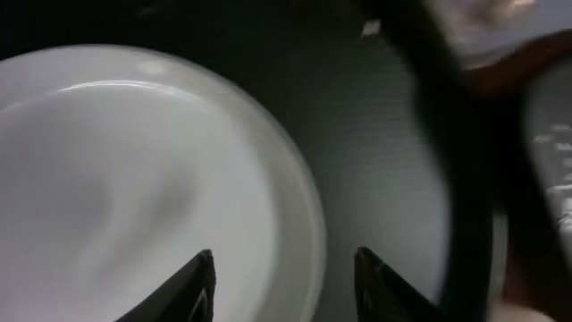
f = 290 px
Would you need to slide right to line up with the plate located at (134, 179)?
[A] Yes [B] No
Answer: [B] No
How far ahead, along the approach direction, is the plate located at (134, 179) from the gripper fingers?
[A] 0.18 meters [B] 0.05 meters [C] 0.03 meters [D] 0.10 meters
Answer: [B] 0.05 meters
